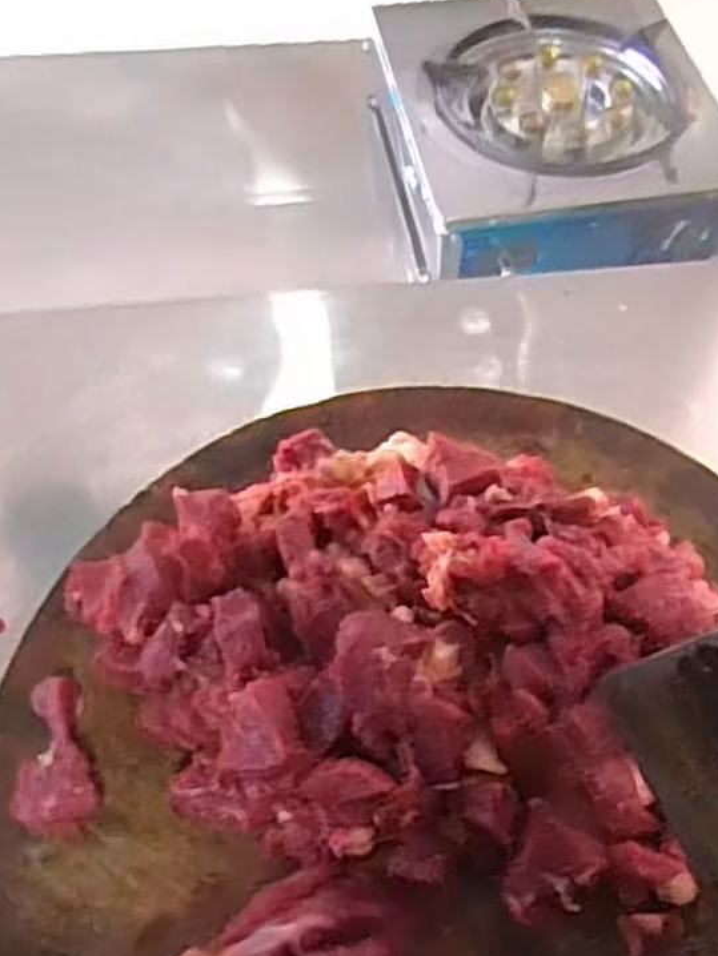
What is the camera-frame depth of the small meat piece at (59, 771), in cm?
45.0
